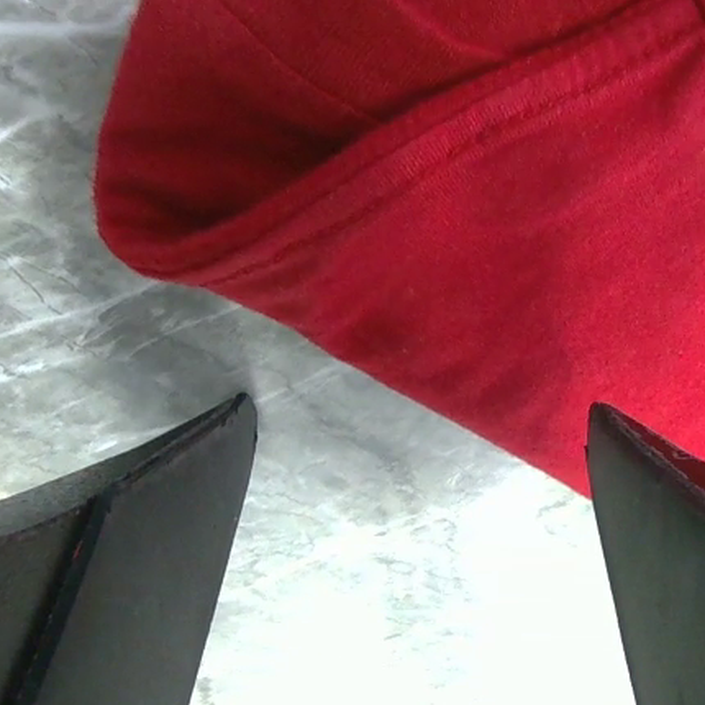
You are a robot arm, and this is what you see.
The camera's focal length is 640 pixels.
end effector to the red cloth at <654, 179> axial: 0.031 meters.
